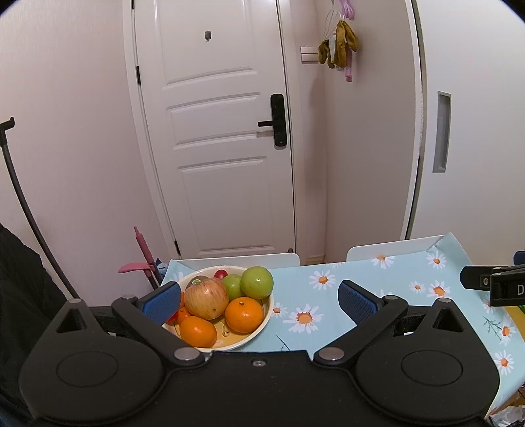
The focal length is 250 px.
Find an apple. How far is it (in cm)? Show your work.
Pixel: (256, 279)
Opposite edges: (240, 283), (273, 283)
Apparent size = 273 − 240 = 33 px
Real size ≈ 5.3 cm
Depth = focal length × real size / apparent size = 250 × 5.3 / 33 = 40.2 cm
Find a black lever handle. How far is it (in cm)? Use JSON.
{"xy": [278, 123], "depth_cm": 116.6}
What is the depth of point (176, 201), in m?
1.394
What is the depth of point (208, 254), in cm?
158.9
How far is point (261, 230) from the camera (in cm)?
149.5
